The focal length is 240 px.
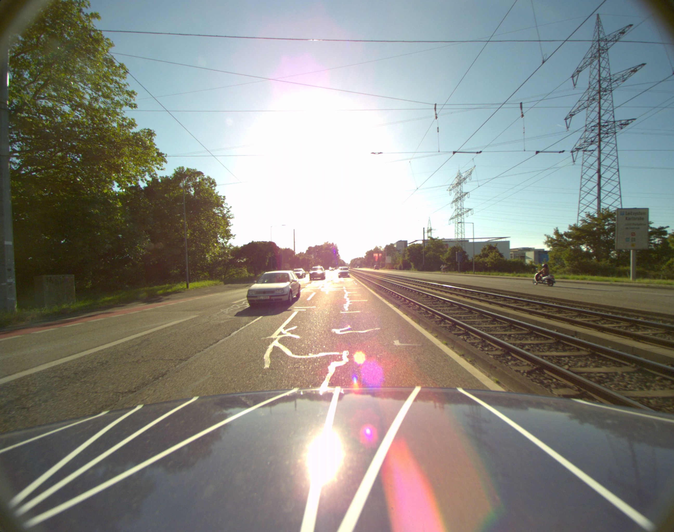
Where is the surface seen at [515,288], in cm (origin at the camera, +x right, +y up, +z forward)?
(1103, -127, 1475)

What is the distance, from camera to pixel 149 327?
287 inches

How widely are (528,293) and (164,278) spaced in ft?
95.5

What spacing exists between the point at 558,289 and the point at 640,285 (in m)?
6.07

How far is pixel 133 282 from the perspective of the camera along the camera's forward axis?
71.6 ft

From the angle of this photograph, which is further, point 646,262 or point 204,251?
point 646,262

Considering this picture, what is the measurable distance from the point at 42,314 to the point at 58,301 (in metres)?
1.16

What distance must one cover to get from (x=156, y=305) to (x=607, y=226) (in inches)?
1883

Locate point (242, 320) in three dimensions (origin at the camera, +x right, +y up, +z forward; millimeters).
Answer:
(-3128, -1686, 7769)

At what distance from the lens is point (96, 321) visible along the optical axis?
8747 millimetres

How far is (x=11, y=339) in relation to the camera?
6559mm

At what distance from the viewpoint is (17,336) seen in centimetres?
701

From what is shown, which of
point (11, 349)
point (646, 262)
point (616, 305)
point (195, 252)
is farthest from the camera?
point (646, 262)

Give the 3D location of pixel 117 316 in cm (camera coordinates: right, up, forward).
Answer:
(-890, -194, 954)

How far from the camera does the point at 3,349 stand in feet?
18.3

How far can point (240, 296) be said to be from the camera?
14.9 meters

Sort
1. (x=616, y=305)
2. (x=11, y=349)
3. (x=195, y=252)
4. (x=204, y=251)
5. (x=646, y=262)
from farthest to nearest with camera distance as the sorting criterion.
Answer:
(x=646, y=262) > (x=204, y=251) > (x=195, y=252) > (x=616, y=305) > (x=11, y=349)

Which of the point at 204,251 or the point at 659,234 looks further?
the point at 659,234

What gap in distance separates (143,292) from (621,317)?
2301cm

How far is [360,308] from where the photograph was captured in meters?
9.01

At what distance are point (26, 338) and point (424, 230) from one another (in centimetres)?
6516

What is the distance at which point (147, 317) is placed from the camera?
897 centimetres

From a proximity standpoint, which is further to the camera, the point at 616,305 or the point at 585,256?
the point at 585,256
